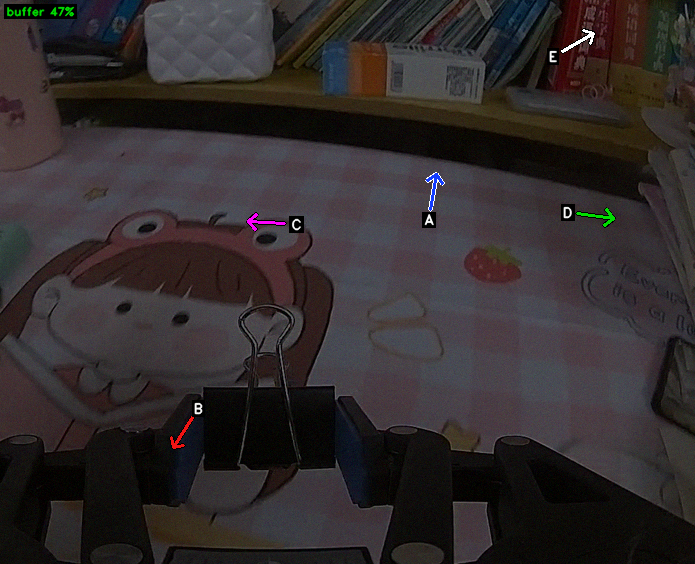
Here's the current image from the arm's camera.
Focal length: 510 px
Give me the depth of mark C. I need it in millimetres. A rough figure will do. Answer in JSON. {"result_mm": 343}
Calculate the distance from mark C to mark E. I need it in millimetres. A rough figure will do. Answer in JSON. {"result_mm": 373}
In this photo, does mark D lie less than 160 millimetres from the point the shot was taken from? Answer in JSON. {"result": false}
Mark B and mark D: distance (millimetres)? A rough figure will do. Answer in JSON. {"result_mm": 388}
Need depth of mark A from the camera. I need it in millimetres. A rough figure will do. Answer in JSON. {"result_mm": 410}
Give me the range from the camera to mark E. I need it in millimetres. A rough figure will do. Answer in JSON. {"result_mm": 411}
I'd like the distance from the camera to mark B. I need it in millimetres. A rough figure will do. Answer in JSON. {"result_mm": 92}
